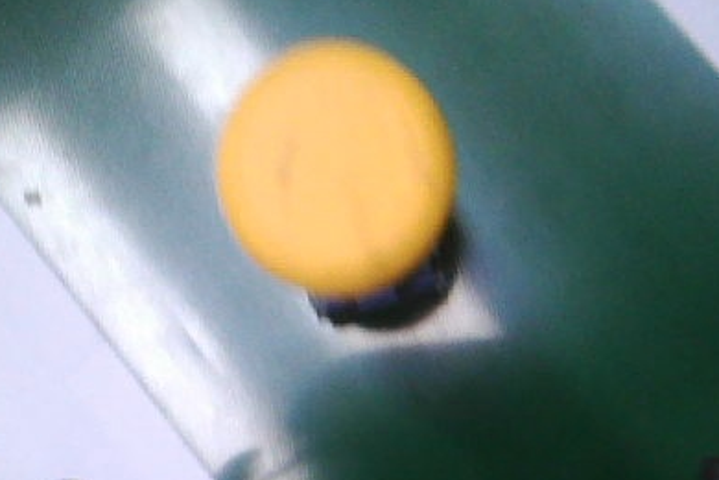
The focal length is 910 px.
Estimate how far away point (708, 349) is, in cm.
20.6
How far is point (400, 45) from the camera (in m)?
0.217
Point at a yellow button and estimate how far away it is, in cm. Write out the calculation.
Pixel: (338, 148)
Opposite edges: (252, 84), (424, 257)
Size in pixels = √((424 − 252)² + (257 − 84)²) = 244 px
Physical size ≈ 3.8 cm
Distance from the camera = focal length × physical size / size in pixels = 910 × 3.8 / 244 = 14.2 cm
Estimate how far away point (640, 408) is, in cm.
20.6
